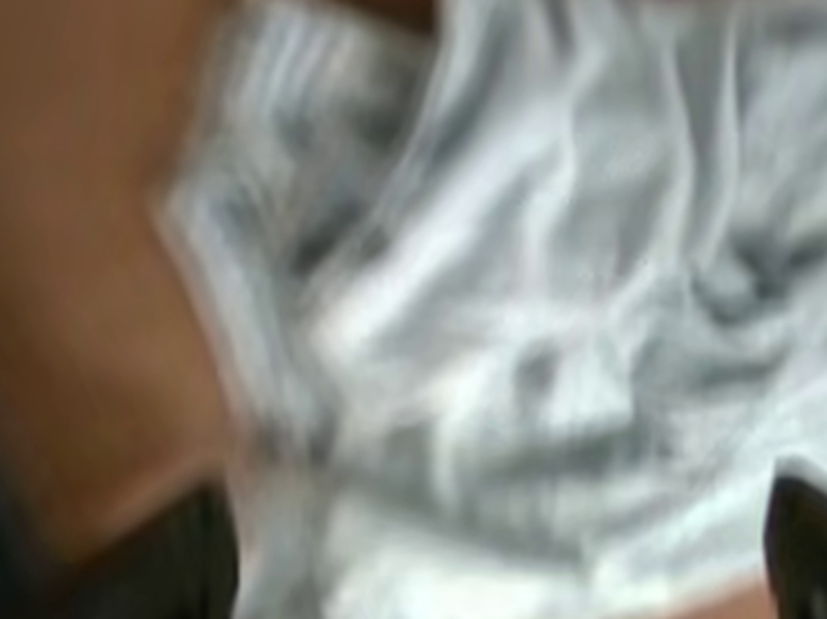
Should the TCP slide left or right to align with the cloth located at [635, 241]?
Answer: Right.
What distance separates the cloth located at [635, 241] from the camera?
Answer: Approx. 25.6 cm.
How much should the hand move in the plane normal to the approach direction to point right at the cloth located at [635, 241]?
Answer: 4.5 cm right, 3.8 cm down.
